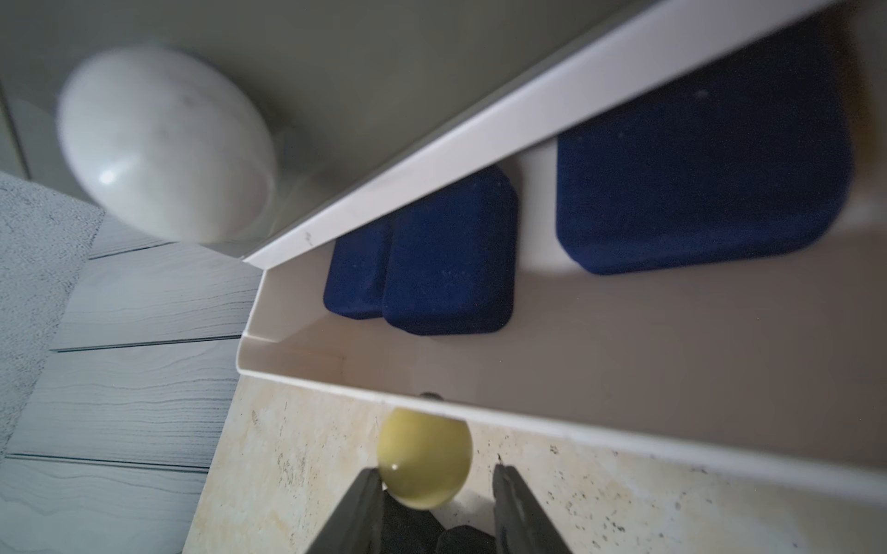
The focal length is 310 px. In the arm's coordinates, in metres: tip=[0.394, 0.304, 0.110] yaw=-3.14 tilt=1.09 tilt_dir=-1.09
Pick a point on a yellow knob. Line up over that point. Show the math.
Yellow knob: at (423, 463)
Where the gripper would land: (440, 470)
Gap right in the picture ≈ 0.008 m, after correcting for the viewing angle (in raw pixels, the point is left of the landing spot)
Gap up in the picture ≈ 0.002 m
Picture right, in the arm's axes = (cos(yaw), sin(yaw)) = (cos(-3.14), sin(-3.14)) = (-1.000, -0.002)
Picture up, in the arm's axes = (-sin(yaw), cos(yaw)) = (0.002, -1.000)
Move = gap right × picture right + gap up × picture up = 0.008 × (-1.000, -0.002) + 0.002 × (0.002, -1.000) = (-0.008, -0.002) m
New position = tip + move = (0.394, 0.304) + (-0.008, -0.002) = (0.386, 0.302) m
Distance to move = √((-0.008)² + (-0.002)²) = 0.008 m
Lined up to begin with (within 0.02 m)? 0.008 < 0.02, so yes
